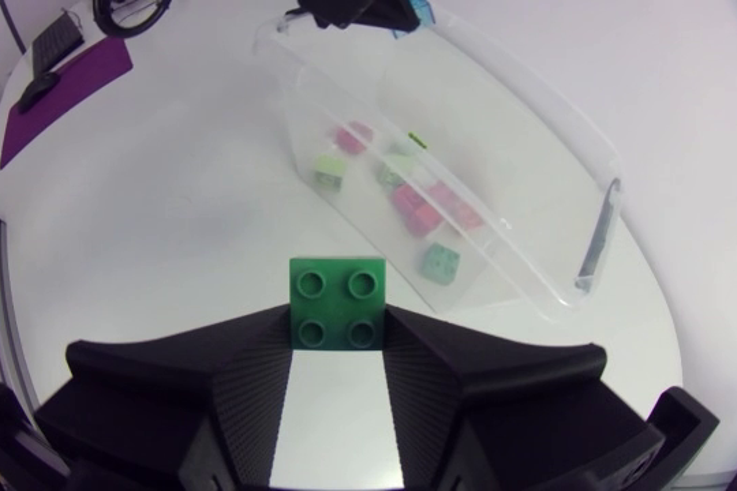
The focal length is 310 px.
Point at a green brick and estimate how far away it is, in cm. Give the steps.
Location: (340, 303)
Endpoints: (290, 303), (385, 303)
Size in pixels = 385 - 290 = 95 px
Actual size ~ 3.1 cm
Distance from the camera = focal length * actual size / size in pixels = 310 * 3.1 / 95 = 10.1 cm
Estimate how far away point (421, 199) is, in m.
0.19
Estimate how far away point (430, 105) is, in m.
0.32
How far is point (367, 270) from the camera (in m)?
0.10
